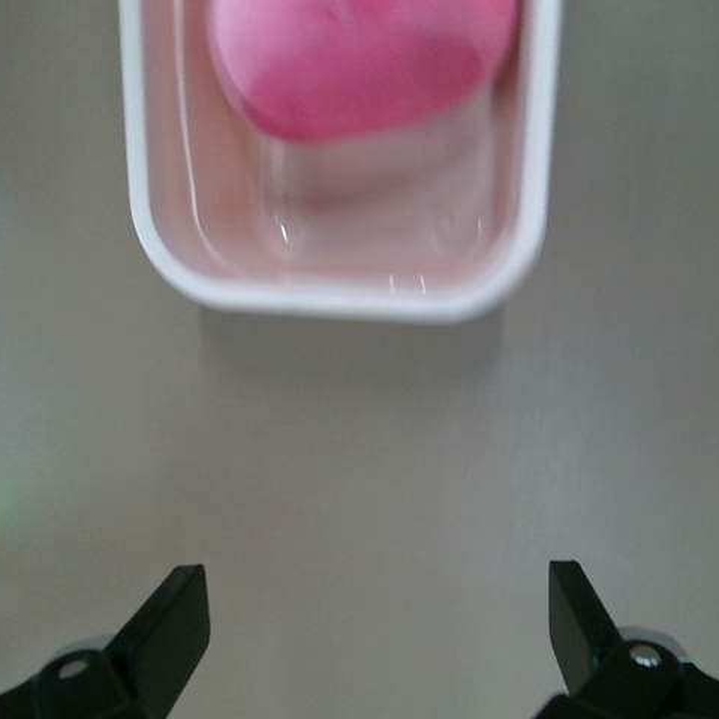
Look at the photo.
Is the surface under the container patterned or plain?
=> Plain, with no pattern
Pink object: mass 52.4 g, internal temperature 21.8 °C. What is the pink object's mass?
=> 52.4 g
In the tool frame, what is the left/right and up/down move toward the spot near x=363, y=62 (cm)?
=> 1.8 left; 21.1 up
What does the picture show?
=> A rounded pink object sits in a white-rimmed container on a plain greyish surface, with two black gripper fingers at the bottom.
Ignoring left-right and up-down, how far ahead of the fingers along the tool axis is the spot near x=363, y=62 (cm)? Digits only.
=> 19.2
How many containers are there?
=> There is one container.
